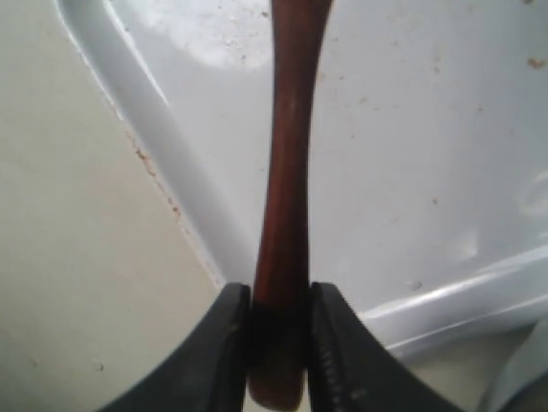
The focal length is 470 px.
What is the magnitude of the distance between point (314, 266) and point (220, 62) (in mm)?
82

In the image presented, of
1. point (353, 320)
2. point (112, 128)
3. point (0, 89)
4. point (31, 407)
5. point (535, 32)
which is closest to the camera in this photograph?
point (353, 320)

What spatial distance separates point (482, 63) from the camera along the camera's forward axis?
0.130 metres

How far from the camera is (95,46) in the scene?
7.46 inches

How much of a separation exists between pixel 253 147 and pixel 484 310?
0.311ft

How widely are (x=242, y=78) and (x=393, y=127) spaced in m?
0.057

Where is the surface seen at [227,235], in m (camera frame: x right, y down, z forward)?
(-0.019, 0.012, 0.187)

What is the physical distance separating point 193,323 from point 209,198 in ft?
0.201

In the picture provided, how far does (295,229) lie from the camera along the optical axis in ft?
0.344

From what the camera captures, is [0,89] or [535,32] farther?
[0,89]

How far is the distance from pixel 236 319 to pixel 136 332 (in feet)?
0.501

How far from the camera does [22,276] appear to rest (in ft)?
0.865

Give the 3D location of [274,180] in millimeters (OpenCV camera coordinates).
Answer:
(0, -6, 105)

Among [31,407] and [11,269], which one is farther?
[31,407]

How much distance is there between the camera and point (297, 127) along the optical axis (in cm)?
10.2

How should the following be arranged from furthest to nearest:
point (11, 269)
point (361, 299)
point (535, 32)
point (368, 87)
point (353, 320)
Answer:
point (11, 269) > point (361, 299) > point (368, 87) > point (535, 32) > point (353, 320)

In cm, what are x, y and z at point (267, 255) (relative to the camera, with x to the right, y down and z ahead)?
(-0.1, 1.1, 10.7)

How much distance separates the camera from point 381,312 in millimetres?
167

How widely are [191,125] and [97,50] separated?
1.97 inches

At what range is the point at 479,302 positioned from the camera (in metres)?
0.150

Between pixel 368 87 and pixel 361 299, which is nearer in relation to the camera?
pixel 368 87

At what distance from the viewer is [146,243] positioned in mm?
212

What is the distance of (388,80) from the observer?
5.63 inches
